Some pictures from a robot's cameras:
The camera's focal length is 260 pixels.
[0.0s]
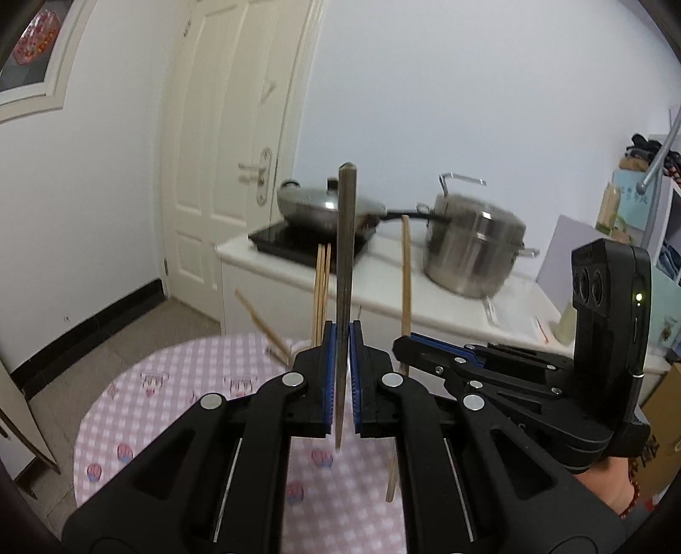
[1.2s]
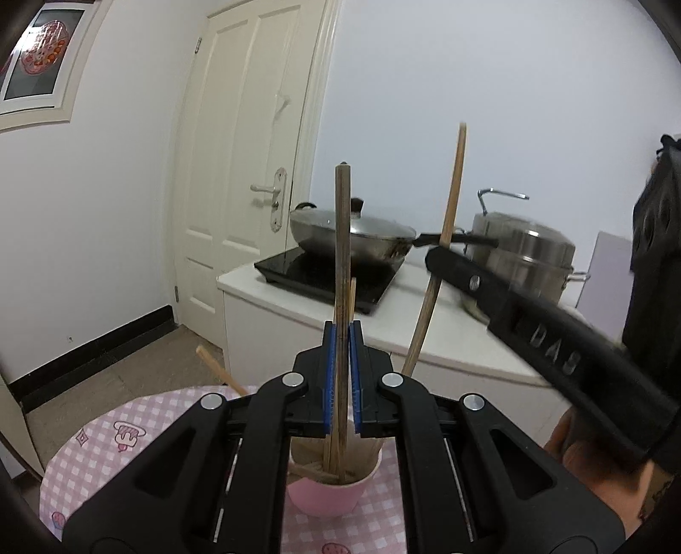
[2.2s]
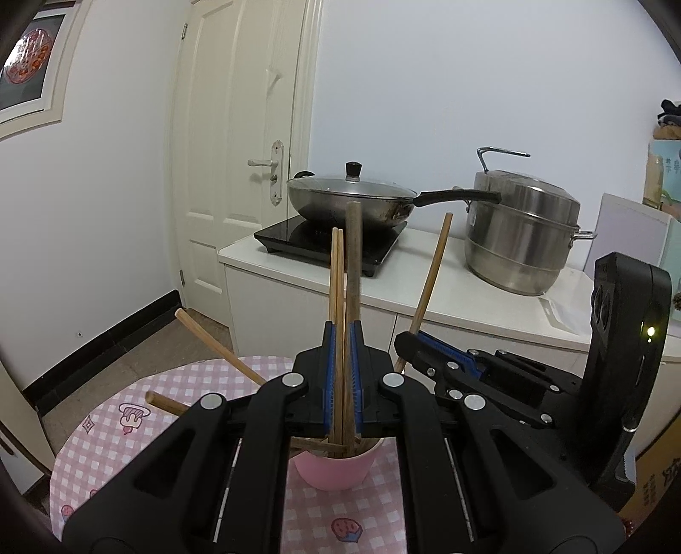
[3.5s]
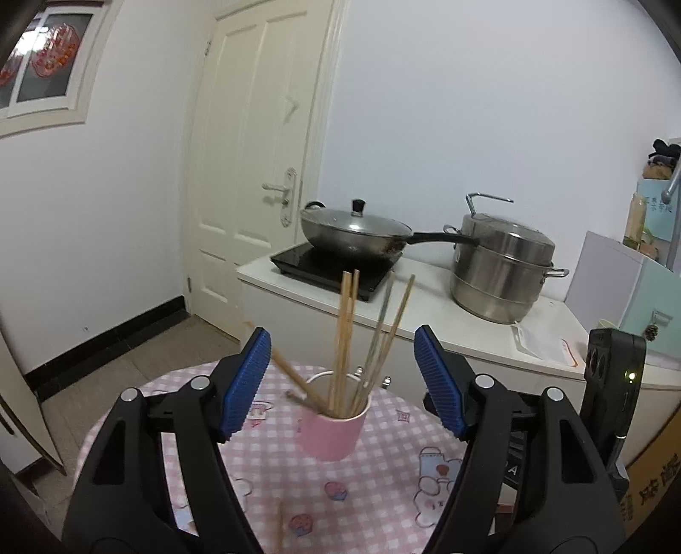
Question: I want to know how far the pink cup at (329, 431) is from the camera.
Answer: Somewhere near 250 mm.

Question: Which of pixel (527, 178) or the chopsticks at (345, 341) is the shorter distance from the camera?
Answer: The chopsticks at (345, 341) are in front.

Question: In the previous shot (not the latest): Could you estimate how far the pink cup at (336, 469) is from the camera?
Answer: The depth is 159 mm.

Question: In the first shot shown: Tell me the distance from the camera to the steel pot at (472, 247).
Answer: It's roughly 580 mm from the lens.

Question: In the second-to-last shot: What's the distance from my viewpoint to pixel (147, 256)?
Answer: Roughly 1272 mm.

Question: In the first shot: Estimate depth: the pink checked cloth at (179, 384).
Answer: 326 mm or so.

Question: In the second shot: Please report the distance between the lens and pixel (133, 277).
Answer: 1191 mm or so.

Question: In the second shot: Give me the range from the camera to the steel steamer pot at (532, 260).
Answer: I'd say 417 mm.

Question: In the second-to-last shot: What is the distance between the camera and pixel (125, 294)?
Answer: About 1153 mm.

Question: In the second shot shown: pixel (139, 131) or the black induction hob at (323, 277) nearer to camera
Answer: The black induction hob at (323, 277), I think.

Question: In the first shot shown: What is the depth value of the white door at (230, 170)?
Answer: The depth is 1101 mm.

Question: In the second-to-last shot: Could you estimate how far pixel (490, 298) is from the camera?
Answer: Looks like 455 mm.

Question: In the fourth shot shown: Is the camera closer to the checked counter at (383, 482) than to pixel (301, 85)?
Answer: yes

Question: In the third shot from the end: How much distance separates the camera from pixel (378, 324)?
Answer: Roughly 475 mm from the viewpoint.

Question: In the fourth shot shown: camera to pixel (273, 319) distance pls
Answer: The depth is 633 mm.

